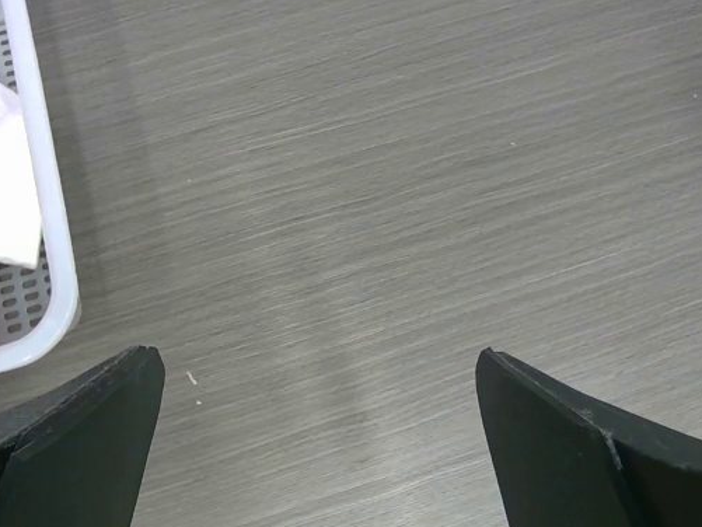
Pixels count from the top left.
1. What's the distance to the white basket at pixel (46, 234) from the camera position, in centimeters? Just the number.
28.7
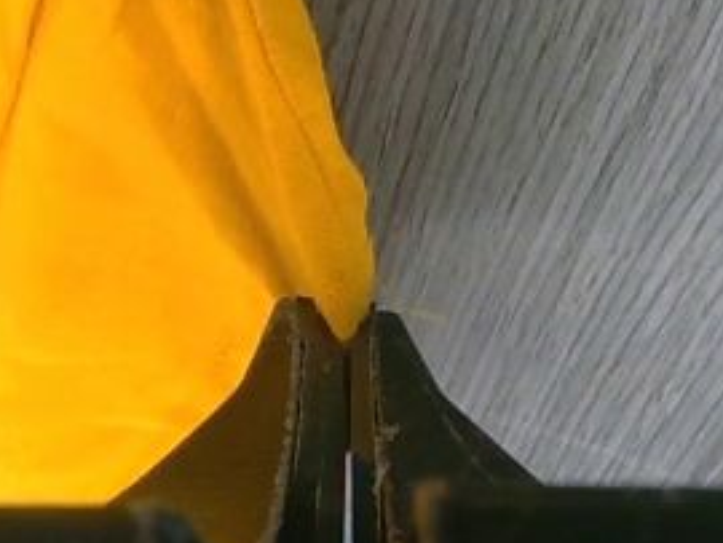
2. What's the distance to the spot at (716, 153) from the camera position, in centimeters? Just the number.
14.7
